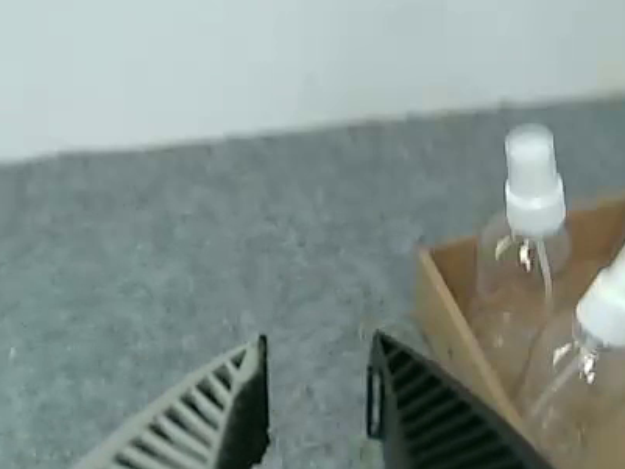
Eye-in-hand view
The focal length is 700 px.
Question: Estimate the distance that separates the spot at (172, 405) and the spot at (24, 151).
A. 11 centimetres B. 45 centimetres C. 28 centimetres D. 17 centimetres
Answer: B

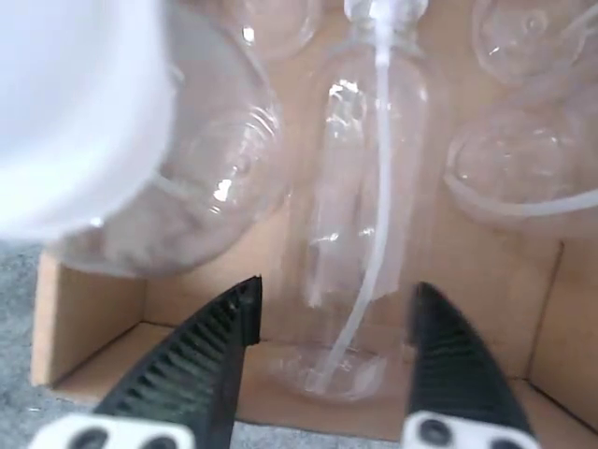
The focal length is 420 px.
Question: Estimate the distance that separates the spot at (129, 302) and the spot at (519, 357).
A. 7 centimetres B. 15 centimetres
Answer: B

